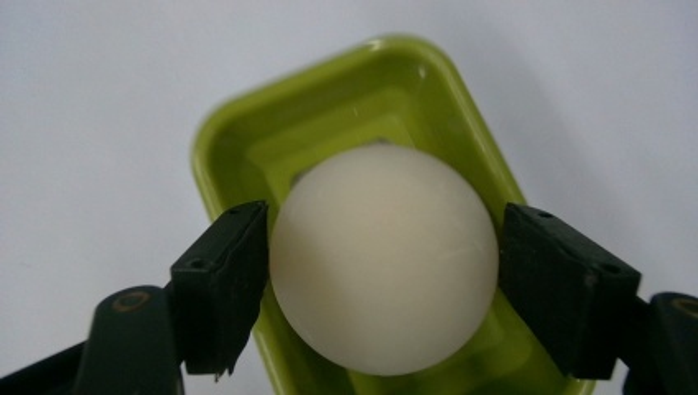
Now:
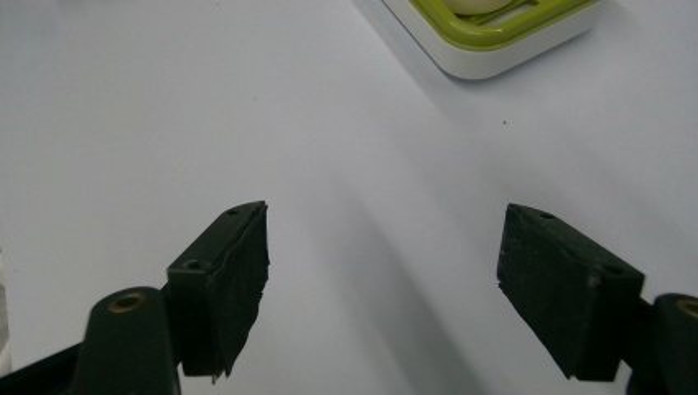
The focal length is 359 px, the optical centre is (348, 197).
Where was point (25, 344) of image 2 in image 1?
out of view
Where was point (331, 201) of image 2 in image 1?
out of view
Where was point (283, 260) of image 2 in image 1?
out of view
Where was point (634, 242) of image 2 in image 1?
out of view
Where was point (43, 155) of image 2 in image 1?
out of view
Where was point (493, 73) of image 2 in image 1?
out of view
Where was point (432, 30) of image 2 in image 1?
out of view
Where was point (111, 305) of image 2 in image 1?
on the gripper
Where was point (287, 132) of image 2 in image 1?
out of view
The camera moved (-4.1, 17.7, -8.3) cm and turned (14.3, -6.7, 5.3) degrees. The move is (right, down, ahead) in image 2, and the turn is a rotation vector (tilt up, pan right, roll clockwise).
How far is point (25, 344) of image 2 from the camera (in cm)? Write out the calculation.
Same point in image 1: out of view, so can't triangulate
Estimated depth: about 17.2 cm
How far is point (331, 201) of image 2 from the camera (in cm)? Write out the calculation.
Same point in image 1: out of view, so can't triangulate
Estimated depth: about 17.4 cm
